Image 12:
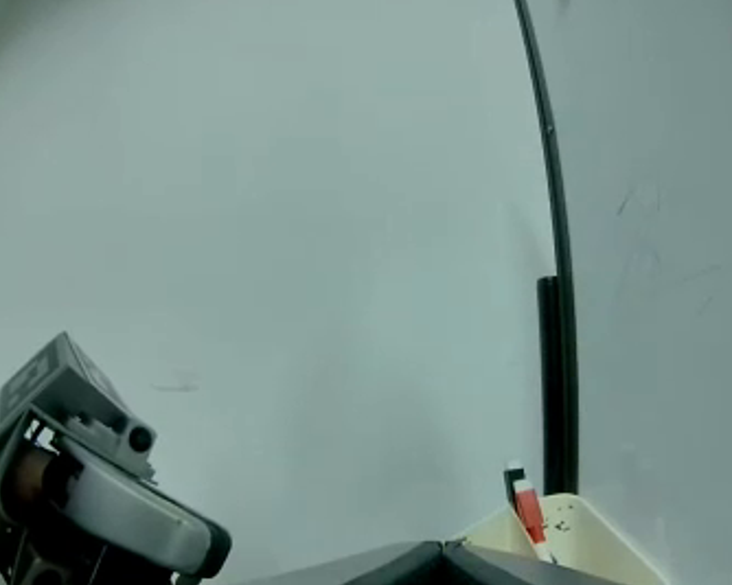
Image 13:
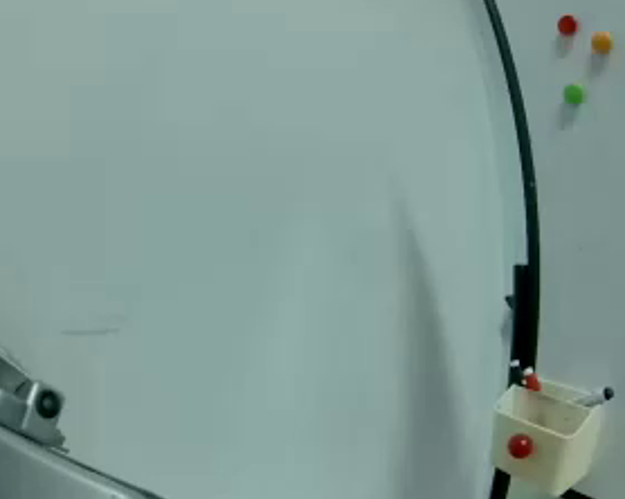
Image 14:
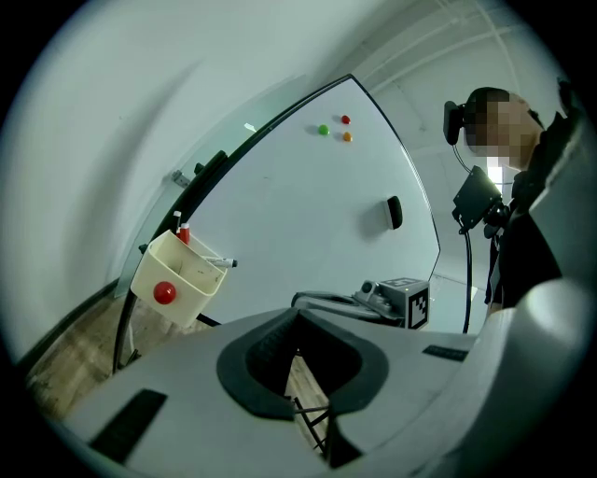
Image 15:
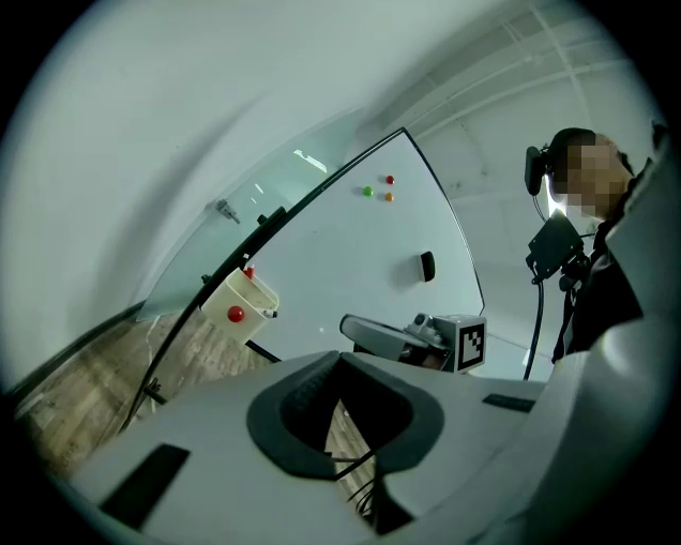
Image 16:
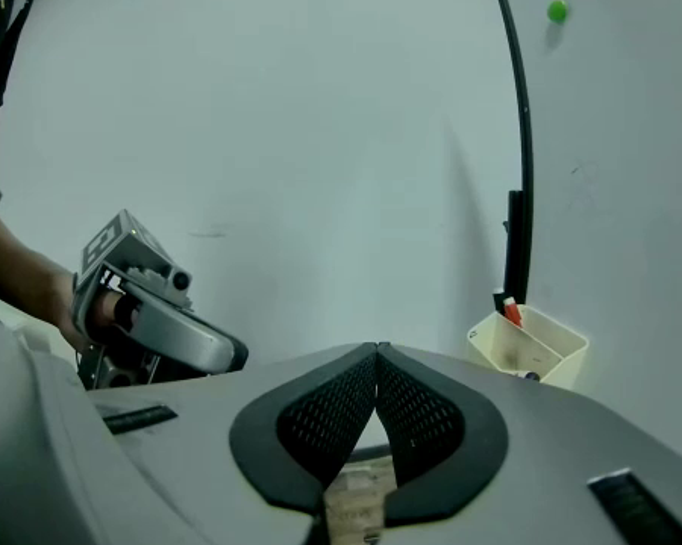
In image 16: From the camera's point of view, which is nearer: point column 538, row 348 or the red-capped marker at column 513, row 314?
Point column 538, row 348.
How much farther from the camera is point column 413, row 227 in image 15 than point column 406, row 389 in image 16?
44.5 cm.
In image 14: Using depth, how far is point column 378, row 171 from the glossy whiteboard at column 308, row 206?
About 28.5 cm.
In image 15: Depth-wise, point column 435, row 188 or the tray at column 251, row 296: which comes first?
The tray at column 251, row 296.
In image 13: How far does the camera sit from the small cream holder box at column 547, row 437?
About 32.2 cm.
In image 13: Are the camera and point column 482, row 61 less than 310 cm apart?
Yes.
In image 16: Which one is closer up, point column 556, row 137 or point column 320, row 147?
Point column 556, row 137.
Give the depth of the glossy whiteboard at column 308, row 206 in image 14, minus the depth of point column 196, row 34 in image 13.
-40.8 cm.
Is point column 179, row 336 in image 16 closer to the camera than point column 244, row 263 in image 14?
Yes.
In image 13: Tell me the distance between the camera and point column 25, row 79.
About 53.8 cm.
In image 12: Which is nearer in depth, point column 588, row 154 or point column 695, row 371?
Point column 695, row 371.
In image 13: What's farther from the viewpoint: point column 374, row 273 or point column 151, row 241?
Point column 374, row 273.
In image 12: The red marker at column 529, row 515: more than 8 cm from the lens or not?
Yes.
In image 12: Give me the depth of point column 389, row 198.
About 70.0 cm.
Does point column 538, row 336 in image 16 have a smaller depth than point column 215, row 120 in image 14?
Yes.
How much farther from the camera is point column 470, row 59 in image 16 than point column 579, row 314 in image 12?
31.9 cm.
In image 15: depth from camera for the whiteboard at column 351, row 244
About 45.0 cm.
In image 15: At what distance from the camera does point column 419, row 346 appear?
About 16.2 cm.
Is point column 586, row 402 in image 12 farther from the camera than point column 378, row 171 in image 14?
No.
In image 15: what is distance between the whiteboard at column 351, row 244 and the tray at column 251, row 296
About 28.9 cm.
